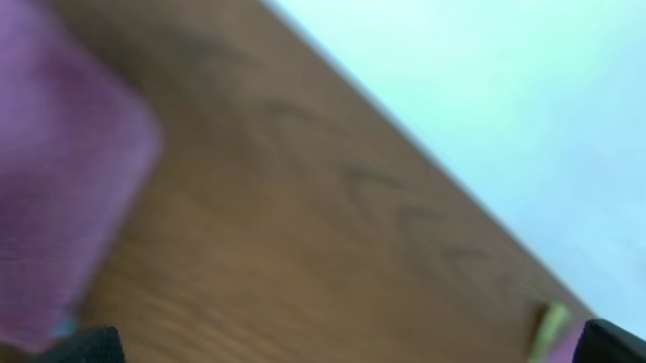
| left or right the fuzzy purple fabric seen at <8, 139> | left |
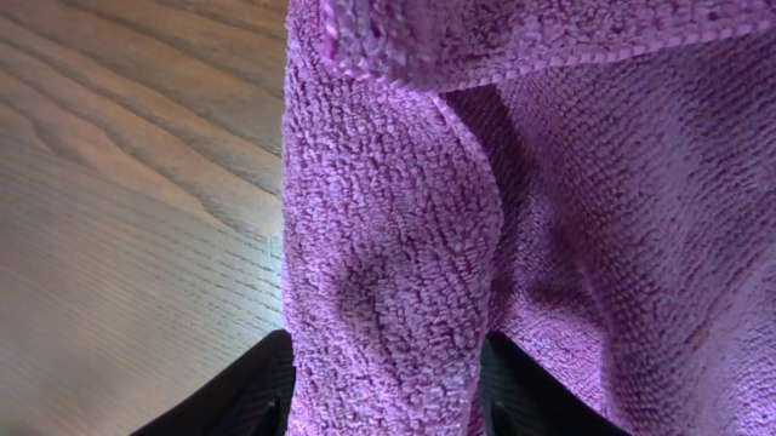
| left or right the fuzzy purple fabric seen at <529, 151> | right |
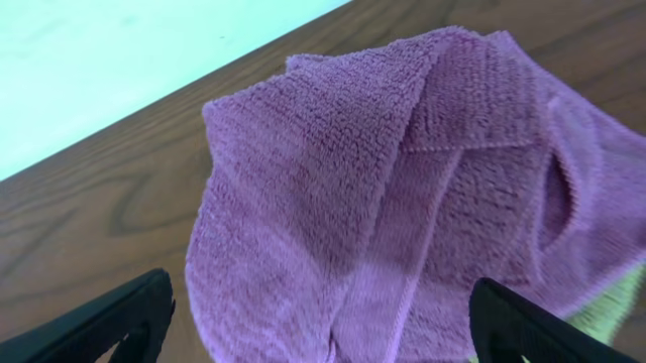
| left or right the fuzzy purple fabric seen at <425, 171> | right |
